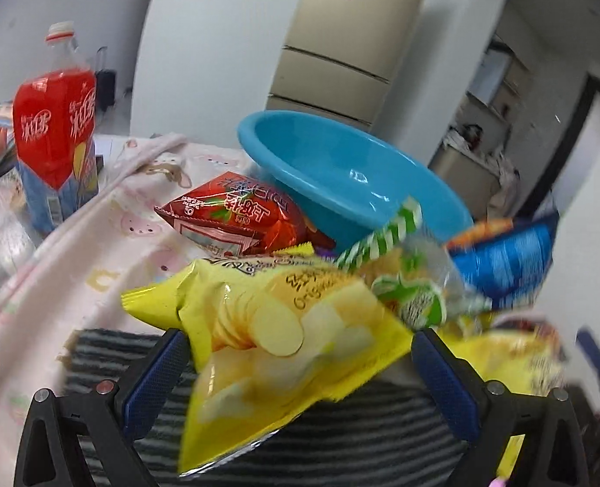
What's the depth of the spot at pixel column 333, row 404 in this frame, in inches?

5.9 in

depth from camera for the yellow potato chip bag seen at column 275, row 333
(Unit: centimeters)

9.6 cm

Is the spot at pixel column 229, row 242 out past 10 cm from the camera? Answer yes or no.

yes

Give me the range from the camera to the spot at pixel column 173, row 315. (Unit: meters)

0.110 m

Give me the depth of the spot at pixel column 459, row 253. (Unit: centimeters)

19.8 cm

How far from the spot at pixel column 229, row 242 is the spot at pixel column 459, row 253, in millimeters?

193 mm

